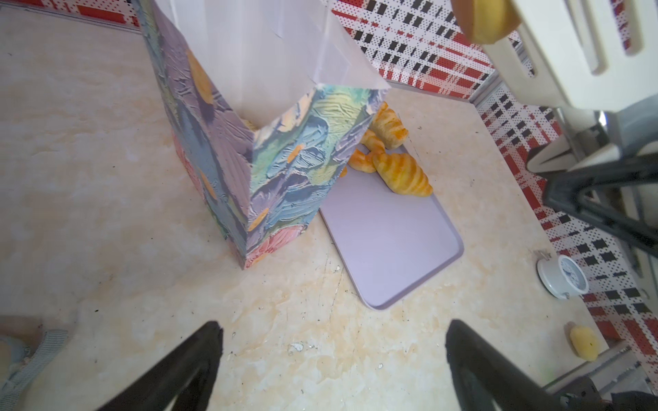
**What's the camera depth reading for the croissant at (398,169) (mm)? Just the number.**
444

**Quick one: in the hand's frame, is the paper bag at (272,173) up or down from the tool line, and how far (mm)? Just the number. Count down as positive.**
-32

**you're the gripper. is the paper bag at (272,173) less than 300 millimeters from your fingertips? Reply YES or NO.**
YES.

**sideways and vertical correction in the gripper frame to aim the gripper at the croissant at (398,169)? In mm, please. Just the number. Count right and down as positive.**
130, 57

